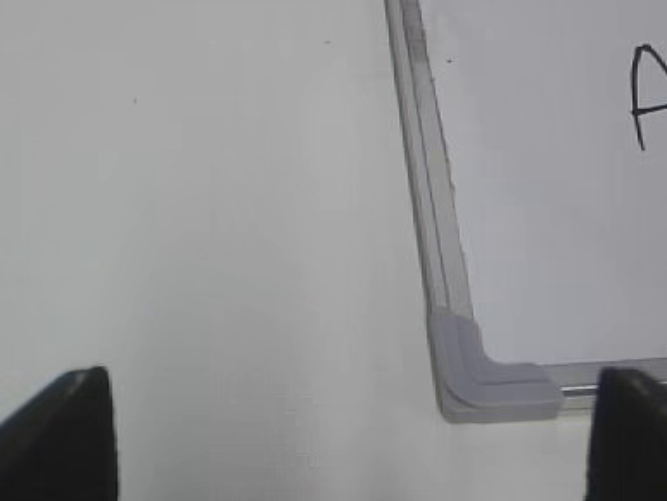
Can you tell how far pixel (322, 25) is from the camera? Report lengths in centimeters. ~50.8 cm
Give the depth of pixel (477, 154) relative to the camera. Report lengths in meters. ~0.440 m
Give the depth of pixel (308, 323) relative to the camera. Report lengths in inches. ~15.6 in
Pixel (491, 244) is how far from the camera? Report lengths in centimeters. ~40.9 cm
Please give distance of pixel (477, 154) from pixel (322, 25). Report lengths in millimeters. ~137 mm
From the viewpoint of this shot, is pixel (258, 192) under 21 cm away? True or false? false
